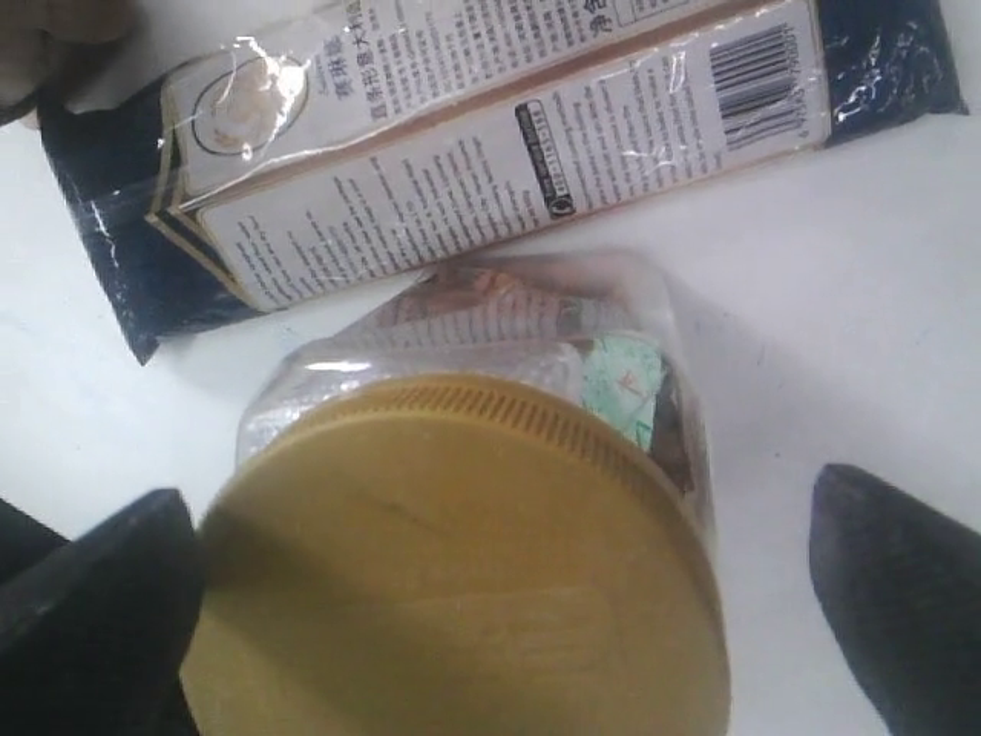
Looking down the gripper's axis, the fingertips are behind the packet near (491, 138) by 5 in.
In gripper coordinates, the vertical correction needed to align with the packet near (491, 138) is 2 in up.
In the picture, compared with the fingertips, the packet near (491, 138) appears higher.
